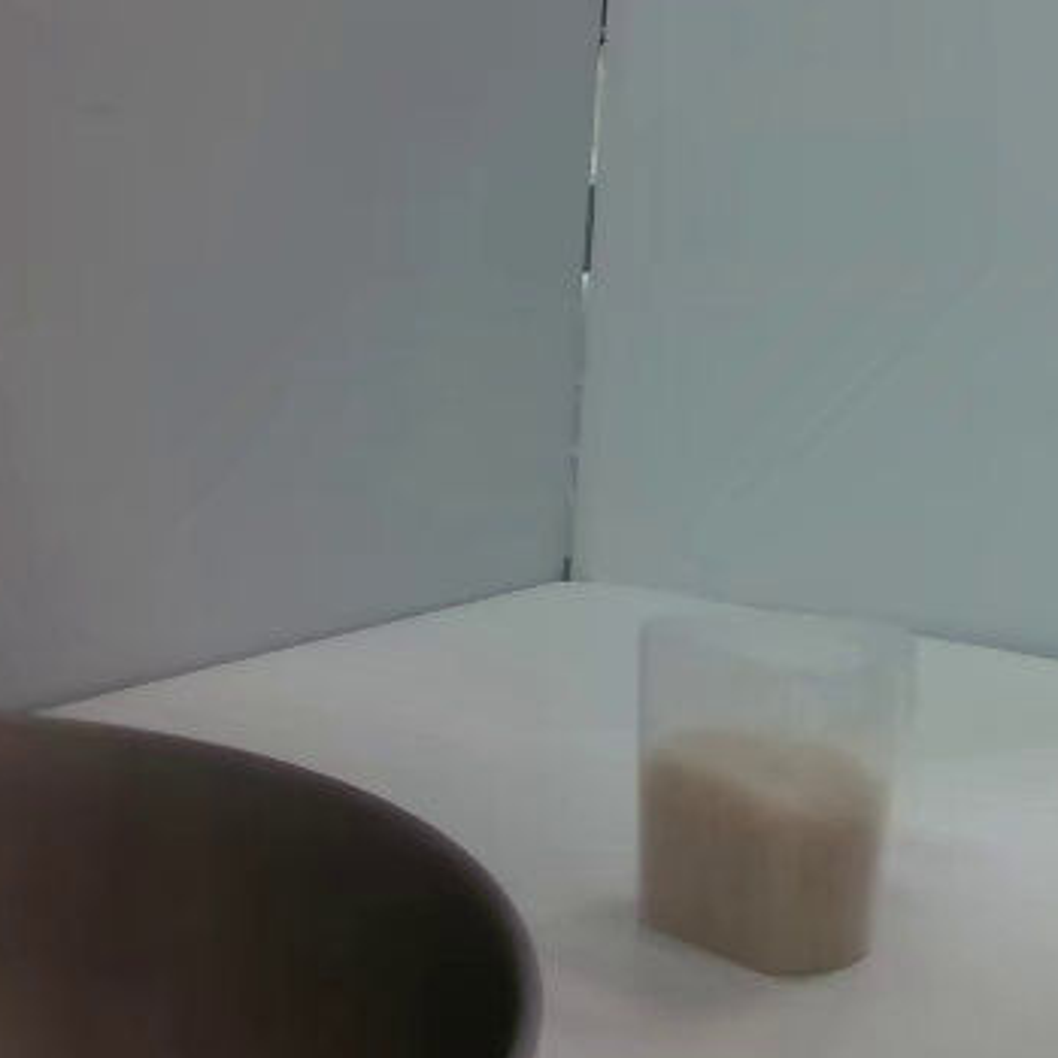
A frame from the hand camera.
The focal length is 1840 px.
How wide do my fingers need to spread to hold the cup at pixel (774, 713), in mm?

Around 63 mm.

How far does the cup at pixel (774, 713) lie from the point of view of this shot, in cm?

Around 44.3 cm.

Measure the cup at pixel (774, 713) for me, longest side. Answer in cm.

Around 9.5 cm.

